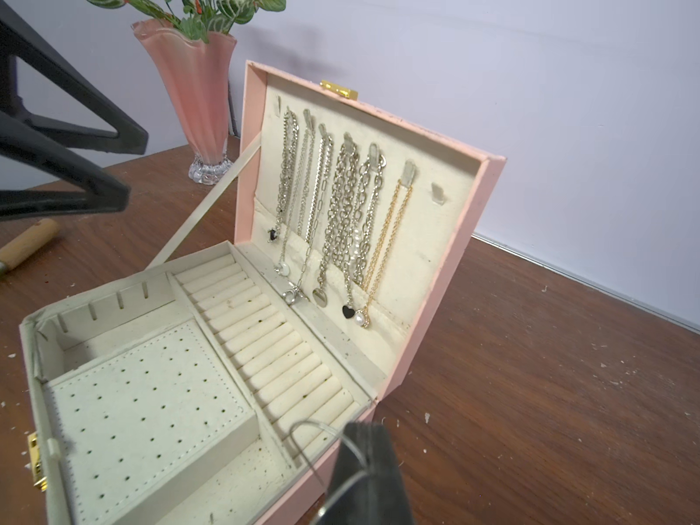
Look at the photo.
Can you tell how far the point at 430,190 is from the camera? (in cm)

About 19.5 centimeters.

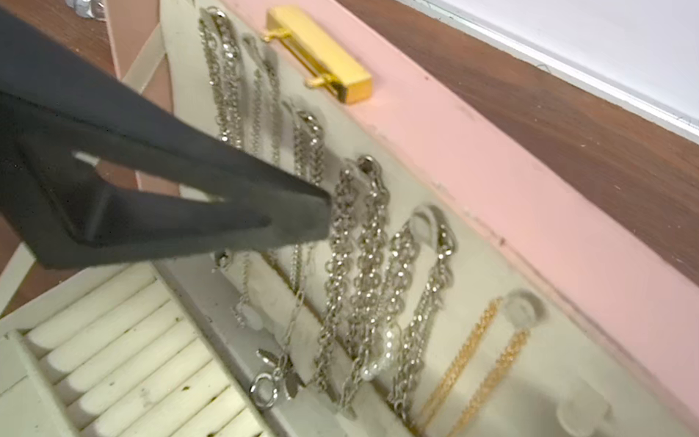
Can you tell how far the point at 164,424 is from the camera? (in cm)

About 24.4 centimeters.

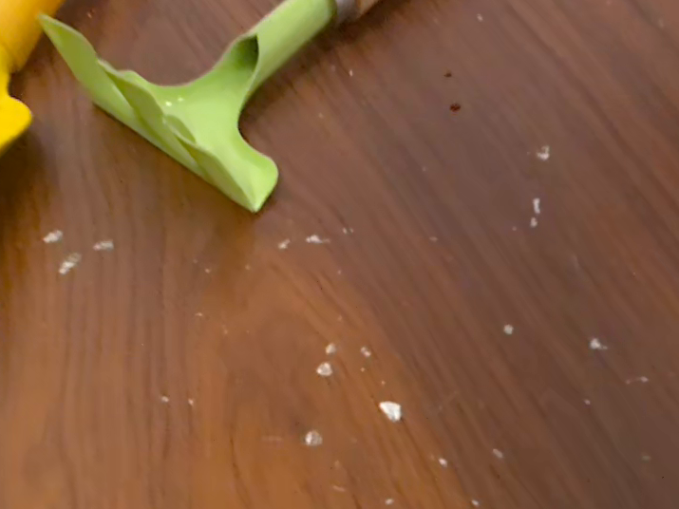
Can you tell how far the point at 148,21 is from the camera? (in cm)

About 24.3 centimeters.

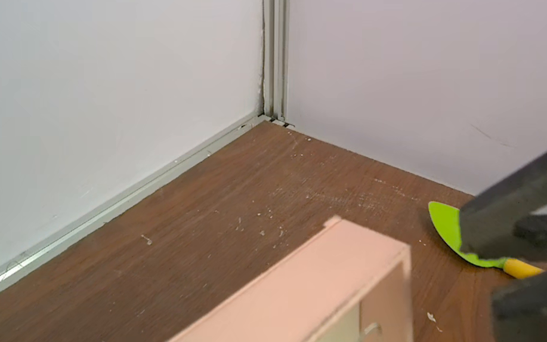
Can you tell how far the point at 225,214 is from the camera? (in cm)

About 48.1 centimeters.

